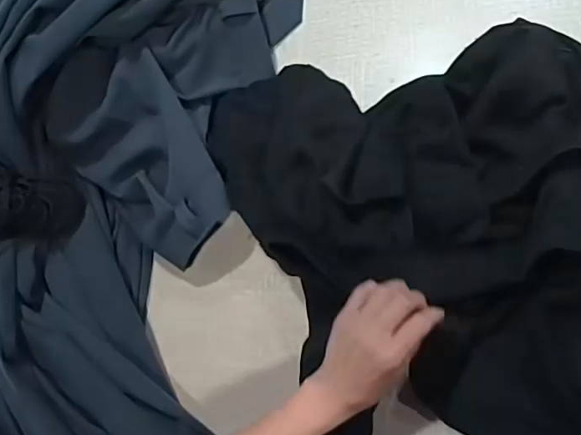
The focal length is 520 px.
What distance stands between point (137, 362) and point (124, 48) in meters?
0.35

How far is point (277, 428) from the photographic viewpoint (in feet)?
1.29

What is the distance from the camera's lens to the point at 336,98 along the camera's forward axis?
53.9cm

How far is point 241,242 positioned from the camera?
585 mm

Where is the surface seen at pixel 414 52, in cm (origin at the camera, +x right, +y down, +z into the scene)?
(13.8, -18.8, 55.4)

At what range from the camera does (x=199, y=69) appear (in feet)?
1.92

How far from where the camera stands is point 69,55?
1.723ft

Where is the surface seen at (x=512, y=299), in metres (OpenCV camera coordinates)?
(0.197, 0.080, 0.437)

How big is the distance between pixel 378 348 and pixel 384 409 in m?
0.14

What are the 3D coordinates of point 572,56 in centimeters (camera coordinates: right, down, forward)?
(27.0, -15.4, 42.6)

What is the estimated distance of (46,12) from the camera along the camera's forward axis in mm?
506

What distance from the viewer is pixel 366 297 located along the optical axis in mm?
411

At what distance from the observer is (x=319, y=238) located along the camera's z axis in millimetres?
498

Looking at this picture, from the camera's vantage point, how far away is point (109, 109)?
55.8cm
